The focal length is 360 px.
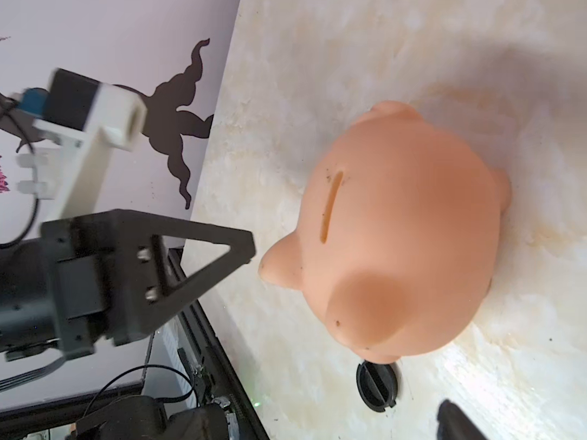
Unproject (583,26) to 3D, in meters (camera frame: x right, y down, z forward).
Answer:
(0.145, -0.090, 0.172)

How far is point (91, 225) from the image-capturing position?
200 millimetres

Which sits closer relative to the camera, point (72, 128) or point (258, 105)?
point (72, 128)

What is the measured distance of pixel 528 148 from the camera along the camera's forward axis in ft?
0.622

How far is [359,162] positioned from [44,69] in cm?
47.5

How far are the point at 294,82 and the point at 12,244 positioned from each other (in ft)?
0.869

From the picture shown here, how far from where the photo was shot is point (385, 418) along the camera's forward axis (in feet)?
0.848

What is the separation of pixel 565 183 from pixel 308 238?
133mm

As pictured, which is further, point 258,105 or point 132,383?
point 132,383

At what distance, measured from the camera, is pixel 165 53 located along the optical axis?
20.53 inches

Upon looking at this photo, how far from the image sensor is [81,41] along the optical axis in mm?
471

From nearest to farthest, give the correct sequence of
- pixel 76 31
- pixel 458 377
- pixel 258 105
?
pixel 458 377, pixel 258 105, pixel 76 31

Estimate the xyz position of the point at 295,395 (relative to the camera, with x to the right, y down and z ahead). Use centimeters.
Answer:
(0.3, 15.4, 34.4)

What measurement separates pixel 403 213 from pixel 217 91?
1.650ft

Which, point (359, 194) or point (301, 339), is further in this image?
point (301, 339)

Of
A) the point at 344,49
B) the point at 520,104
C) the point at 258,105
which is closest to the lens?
the point at 520,104

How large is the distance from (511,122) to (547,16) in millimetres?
53

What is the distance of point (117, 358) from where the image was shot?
2.270 feet

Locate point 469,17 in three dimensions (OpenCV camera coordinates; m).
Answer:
(0.111, -0.119, 0.221)

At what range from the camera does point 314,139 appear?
1.119ft

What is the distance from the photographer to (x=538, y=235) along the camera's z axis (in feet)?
0.602

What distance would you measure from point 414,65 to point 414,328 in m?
0.184

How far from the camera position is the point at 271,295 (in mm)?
387
